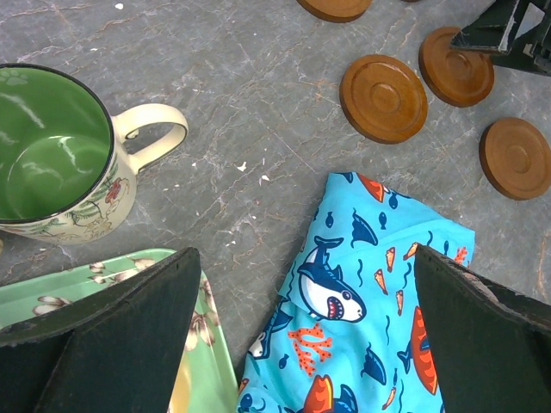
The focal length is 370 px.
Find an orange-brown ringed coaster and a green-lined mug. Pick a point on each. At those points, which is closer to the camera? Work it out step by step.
Orange-brown ringed coaster: at (383, 101), depth ~ 43.2 cm
Green-lined mug: at (39, 169), depth ~ 30.9 cm
Depths: 30.9 < 43.2
Answer: green-lined mug
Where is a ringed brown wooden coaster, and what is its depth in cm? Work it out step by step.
Position in the image: (515, 154)
Edges: (497, 121), (535, 197)
Apparent size = sqrt((535 - 497)**2 + (197 - 121)**2) = 85 px
Real size ~ 10.8 cm
Depth = focal length * real size / apparent size = 370 * 10.8 / 85 = 47.0 cm
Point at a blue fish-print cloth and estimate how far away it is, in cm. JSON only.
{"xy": [337, 357], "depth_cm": 32.9}
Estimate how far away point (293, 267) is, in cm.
34.5
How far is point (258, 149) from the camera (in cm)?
38.0
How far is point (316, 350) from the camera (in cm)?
32.8
